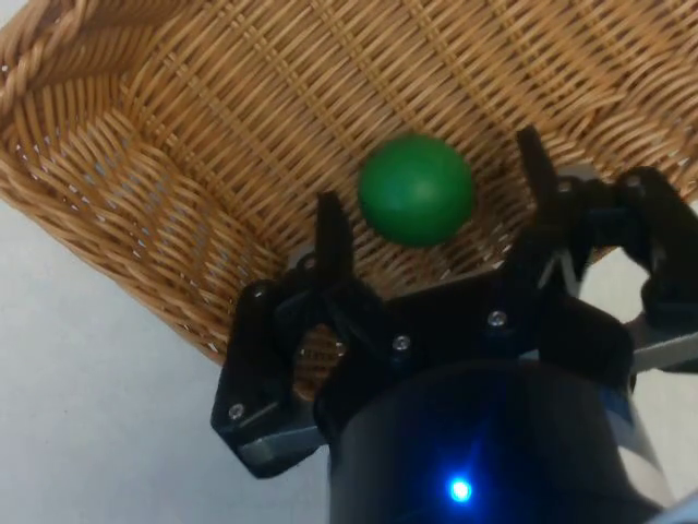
Estimate the distance between the camera and the ball at pixel column 417, row 188. Answer in centimetres. 23.3 cm
Has the weave at pixel column 164, row 131 got more than 14 cm of space between it and the camera? (Y/N) Y
what's the real distance the weave at pixel column 164, row 131 to the ball at pixel column 417, row 188
Answer in centimetres. 10.6 cm
Give the depth of pixel column 144, row 276 relative to the camera. Answer in centimetres. 24.6 cm
Please compare pixel column 96, row 378 and pixel column 425, row 259 and say which is nearer to the camera. pixel column 425, row 259
For my depth test, please say which of pixel column 521, row 126 and pixel column 96, row 59 is the farther object. pixel column 521, row 126
How far does pixel column 169, row 214 lie from the point of view of this shot? Answer in centimetres. 26.6 cm
What depth does the camera see pixel column 353, row 129 at? Answer in centimetres. 26.5 cm
